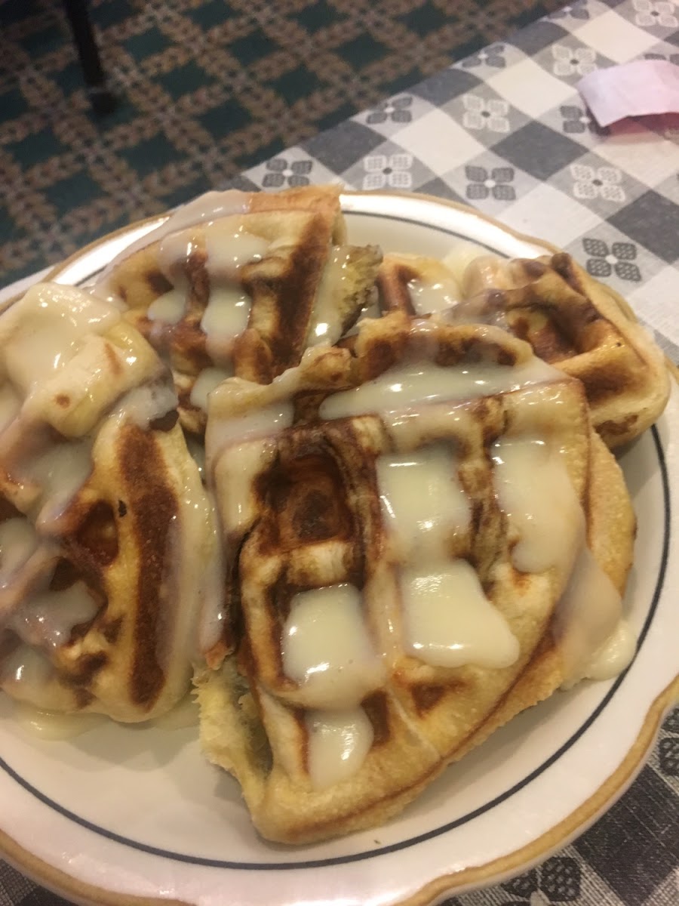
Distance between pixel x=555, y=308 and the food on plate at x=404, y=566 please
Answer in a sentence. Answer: I get 7.8 cm.
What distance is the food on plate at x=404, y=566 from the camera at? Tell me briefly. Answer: About 21.7 cm from the camera.
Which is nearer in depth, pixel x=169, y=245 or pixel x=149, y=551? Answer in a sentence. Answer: It looks like pixel x=149, y=551 is nearer.
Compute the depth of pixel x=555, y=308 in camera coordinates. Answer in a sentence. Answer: That's 25.8 cm.
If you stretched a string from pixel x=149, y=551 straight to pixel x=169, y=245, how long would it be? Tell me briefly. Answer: About 8.1 cm apart.
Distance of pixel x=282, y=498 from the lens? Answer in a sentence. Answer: That's 23.4 cm.
